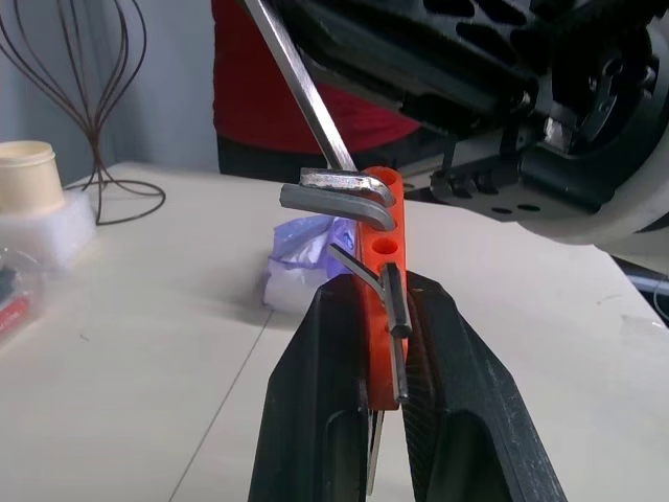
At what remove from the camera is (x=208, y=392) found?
0.30 m

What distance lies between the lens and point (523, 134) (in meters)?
0.09

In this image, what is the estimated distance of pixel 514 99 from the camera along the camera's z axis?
0.09m

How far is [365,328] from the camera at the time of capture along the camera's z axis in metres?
0.07

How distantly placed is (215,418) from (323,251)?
16.5 cm

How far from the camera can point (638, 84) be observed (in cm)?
8.5

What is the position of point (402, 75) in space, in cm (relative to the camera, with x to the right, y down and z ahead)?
(1.4, -3.6, 8.3)

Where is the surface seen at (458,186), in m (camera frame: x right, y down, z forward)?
(0.031, -0.017, 0.105)

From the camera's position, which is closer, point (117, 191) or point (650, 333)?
point (650, 333)

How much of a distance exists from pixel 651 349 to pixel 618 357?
4.1cm

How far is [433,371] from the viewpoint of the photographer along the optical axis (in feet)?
0.21

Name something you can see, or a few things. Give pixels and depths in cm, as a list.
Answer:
- orange-red hex key holder (382,243): 8.2 cm
- paper cup (27,173): 39.1 cm

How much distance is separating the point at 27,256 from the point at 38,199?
0.06 m

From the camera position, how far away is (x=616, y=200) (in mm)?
100

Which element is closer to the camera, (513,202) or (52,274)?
(513,202)

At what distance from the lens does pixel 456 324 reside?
7.2 cm

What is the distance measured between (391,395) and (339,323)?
0.58 inches

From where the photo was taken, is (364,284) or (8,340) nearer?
(364,284)
